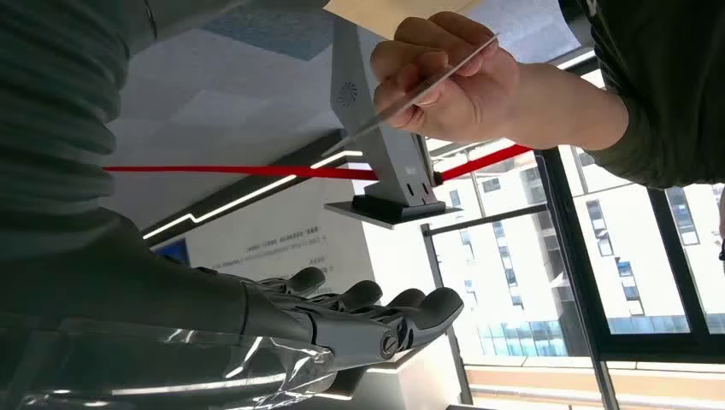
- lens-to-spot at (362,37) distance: 1.23 m
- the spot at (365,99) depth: 1.22 m
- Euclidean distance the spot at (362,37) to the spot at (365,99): 0.22 m
